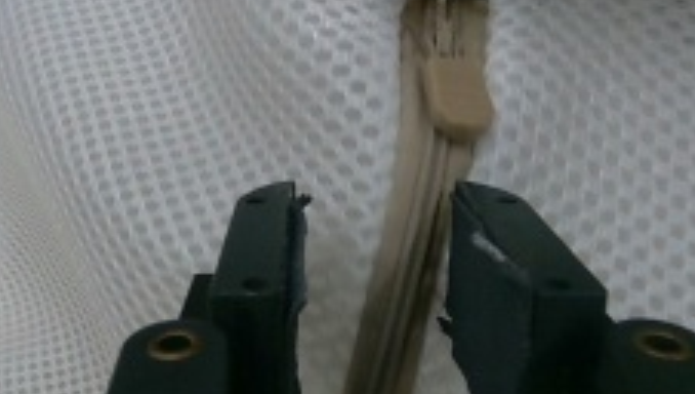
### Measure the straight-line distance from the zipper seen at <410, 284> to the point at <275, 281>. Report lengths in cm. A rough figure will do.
4 centimeters

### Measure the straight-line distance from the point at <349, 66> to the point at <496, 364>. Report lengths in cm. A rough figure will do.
6 centimeters

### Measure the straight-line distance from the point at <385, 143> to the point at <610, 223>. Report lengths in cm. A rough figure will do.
4 centimeters

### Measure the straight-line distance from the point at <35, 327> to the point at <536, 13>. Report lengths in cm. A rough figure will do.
19 centimeters

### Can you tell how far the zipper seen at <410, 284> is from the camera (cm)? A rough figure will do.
11 centimeters

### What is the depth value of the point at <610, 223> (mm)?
108 millimeters

